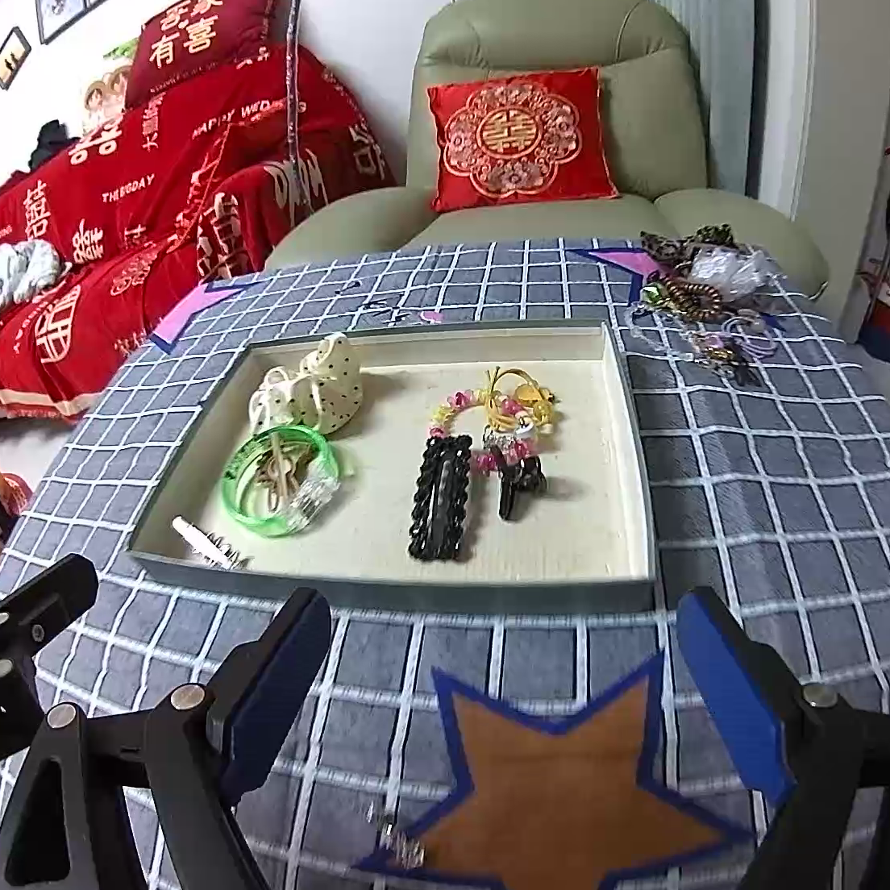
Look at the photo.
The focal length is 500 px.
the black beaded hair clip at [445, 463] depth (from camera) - 28.2cm
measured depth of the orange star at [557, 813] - 16.6cm
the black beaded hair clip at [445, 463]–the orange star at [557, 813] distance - 19.2cm
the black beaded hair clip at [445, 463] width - 2.8cm
